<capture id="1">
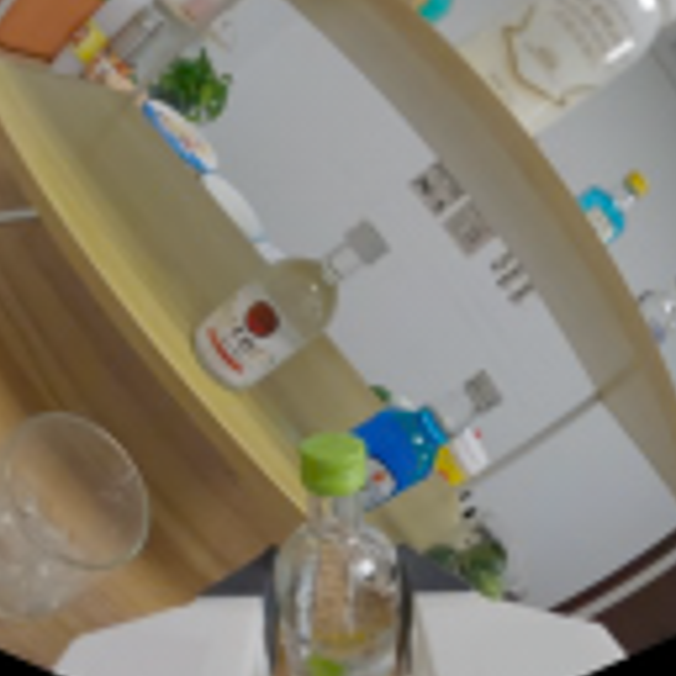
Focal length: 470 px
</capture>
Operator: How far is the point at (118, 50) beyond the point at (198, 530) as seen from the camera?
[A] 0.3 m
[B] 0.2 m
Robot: [B]
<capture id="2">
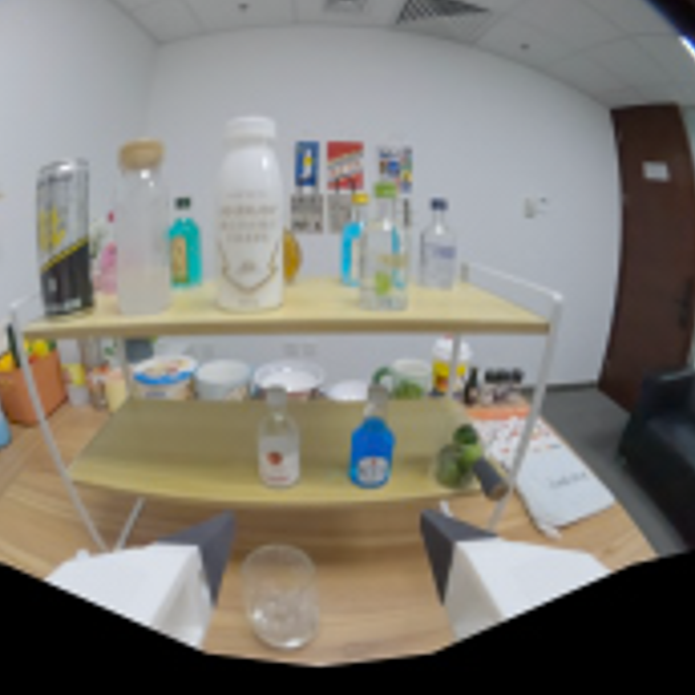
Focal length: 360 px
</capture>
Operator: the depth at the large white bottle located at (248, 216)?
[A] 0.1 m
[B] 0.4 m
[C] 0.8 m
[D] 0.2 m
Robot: [D]
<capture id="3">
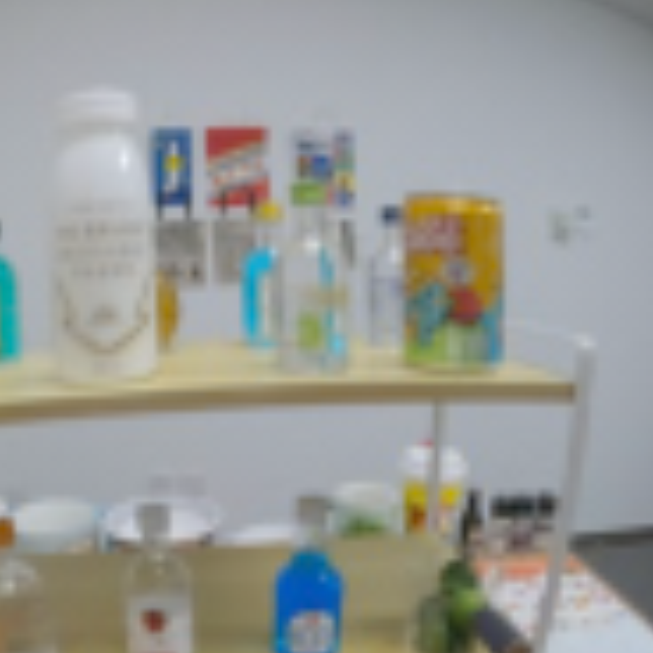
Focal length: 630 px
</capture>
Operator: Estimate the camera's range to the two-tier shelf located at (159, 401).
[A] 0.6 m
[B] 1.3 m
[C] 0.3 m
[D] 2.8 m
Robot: [C]
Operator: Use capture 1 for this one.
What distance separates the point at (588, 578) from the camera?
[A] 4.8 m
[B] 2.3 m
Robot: [B]
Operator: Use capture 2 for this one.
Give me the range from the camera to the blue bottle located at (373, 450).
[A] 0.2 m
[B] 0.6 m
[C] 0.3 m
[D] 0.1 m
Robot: [C]
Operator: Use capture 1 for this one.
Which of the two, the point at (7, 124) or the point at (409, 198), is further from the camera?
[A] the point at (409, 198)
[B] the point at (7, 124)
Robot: [A]
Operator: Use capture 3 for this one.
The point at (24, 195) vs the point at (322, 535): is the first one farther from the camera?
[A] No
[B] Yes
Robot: [B]
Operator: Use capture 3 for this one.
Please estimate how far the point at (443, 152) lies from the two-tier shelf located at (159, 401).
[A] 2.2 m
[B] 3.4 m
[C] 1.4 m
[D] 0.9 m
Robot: [A]
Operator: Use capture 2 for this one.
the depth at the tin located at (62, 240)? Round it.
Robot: 0.2 m
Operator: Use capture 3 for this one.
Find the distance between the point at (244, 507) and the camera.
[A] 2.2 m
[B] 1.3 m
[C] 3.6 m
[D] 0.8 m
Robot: [A]
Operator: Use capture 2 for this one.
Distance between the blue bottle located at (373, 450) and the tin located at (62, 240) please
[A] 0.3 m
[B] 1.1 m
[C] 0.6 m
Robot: [A]
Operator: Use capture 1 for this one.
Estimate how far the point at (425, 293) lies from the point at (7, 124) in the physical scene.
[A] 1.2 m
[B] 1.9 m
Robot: [B]
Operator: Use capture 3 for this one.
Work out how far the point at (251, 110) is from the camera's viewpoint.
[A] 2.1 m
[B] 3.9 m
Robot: [A]
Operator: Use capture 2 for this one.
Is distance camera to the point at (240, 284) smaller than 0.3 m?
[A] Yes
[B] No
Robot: [A]
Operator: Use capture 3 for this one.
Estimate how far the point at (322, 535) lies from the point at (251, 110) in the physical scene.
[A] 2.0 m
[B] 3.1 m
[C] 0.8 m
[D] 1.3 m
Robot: [A]
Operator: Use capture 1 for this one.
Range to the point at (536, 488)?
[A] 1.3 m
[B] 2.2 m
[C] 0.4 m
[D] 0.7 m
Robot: [B]
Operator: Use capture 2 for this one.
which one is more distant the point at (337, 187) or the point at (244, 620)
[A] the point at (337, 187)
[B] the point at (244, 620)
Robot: [A]
